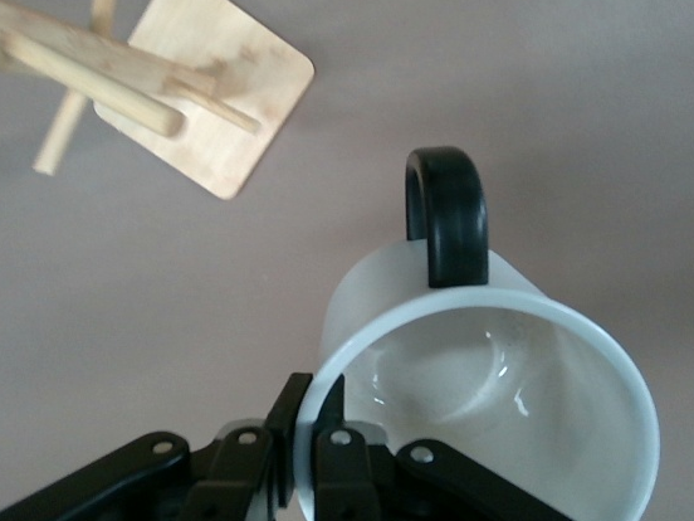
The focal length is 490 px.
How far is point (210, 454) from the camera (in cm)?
11.7
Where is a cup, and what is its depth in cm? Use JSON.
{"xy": [451, 350], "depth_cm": 21.0}
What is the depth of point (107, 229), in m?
0.506
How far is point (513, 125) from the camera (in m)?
0.484
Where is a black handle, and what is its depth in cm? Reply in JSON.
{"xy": [445, 205], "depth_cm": 12.2}
